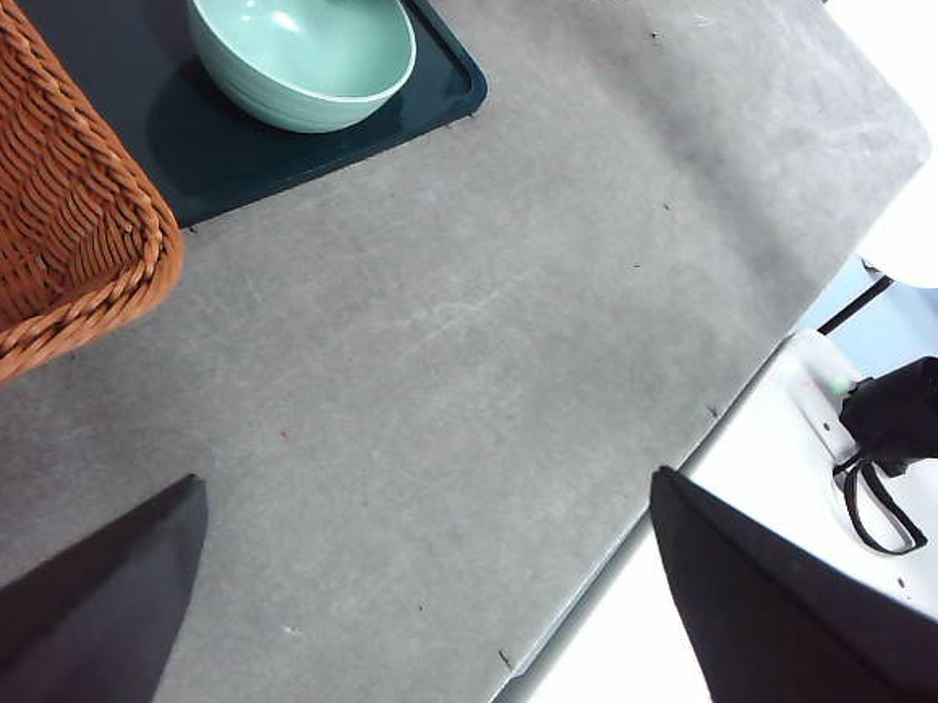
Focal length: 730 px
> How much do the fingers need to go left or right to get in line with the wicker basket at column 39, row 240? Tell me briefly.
My estimate is 16.4 centimetres to the left.
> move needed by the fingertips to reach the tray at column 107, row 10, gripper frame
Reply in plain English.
17.2 centimetres to the left, 8.5 centimetres up and 31.7 centimetres forward from the fingertips.
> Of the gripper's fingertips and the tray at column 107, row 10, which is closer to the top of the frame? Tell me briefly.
The tray at column 107, row 10 is closer to the top edge than the gripper's fingertips.
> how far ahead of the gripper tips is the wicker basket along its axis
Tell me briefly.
Estimated 19.3 centimetres.
